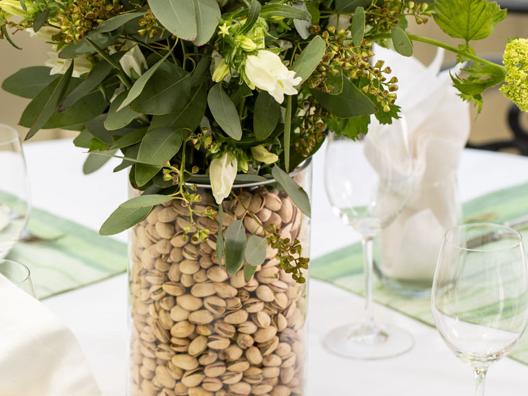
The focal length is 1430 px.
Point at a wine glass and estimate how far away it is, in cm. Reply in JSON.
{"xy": [369, 210], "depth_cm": 135.2}
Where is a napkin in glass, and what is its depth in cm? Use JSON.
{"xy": [431, 166], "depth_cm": 144.1}
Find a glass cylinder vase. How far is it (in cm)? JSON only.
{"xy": [217, 339], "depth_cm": 111.1}
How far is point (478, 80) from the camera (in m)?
1.090
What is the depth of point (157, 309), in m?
1.124
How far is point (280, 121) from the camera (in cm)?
108.3
